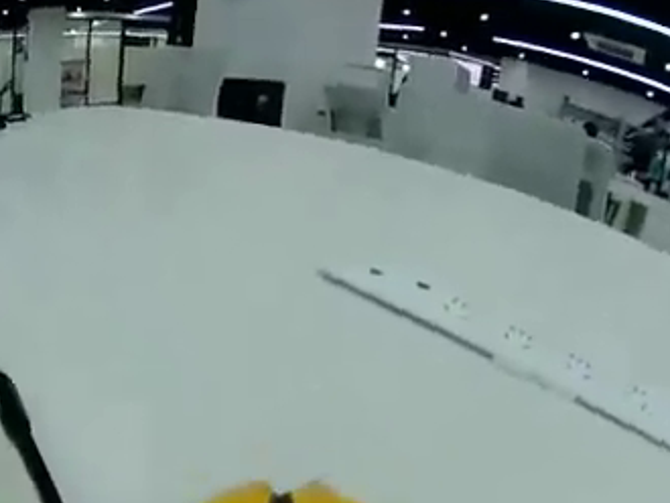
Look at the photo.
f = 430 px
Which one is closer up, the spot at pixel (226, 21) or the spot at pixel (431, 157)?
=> spot at pixel (431, 157)
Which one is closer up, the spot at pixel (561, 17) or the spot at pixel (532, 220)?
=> spot at pixel (532, 220)
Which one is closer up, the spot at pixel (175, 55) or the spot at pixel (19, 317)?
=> spot at pixel (19, 317)
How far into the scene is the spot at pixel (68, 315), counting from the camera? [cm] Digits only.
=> 19.7
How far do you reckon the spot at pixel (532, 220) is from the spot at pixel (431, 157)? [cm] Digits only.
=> 40.3
